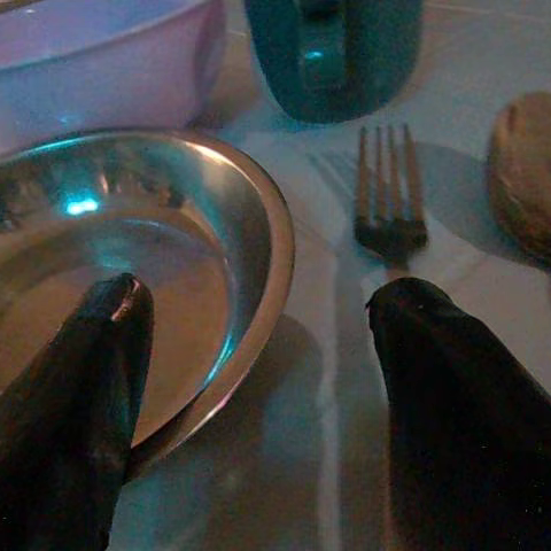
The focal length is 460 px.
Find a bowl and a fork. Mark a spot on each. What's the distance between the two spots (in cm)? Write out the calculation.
Bowl: at (46, 69), depth: about 16.8 cm
Fork: at (388, 218), depth: about 14.8 cm
Gap in the image plane: about 13.1 cm
Depth gap = 16.8 - 14.8 = 2.0 cm
Straight-line distance = sqrt(gap in the image plane^2 + depth gap^2) = sqrt(13.1^2 + 2.0^2) = 13.3 cm
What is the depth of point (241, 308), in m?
0.135
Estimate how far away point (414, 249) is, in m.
0.142
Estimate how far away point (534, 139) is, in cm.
13.3
